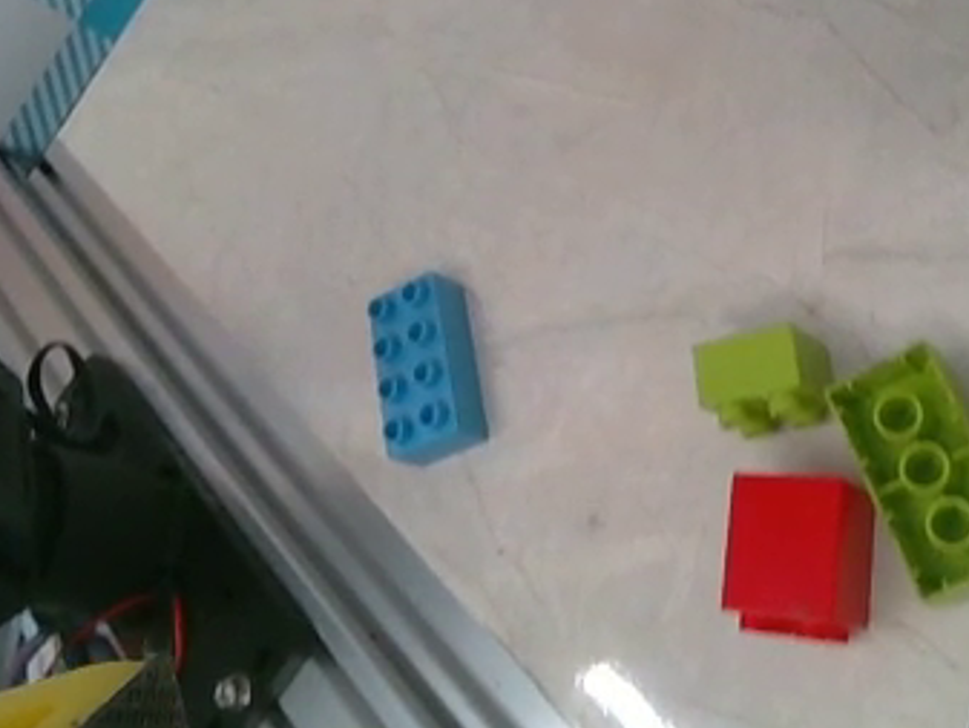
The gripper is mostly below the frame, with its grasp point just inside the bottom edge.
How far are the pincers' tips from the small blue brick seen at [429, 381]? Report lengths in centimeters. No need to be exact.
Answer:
31 cm
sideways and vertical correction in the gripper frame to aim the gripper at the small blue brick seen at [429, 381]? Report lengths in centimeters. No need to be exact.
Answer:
Left by 5 cm; down by 13 cm
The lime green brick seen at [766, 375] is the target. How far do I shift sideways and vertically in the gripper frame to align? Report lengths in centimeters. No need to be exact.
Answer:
Right by 6 cm; down by 9 cm
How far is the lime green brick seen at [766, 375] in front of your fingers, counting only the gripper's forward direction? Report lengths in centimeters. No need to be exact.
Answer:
21 cm
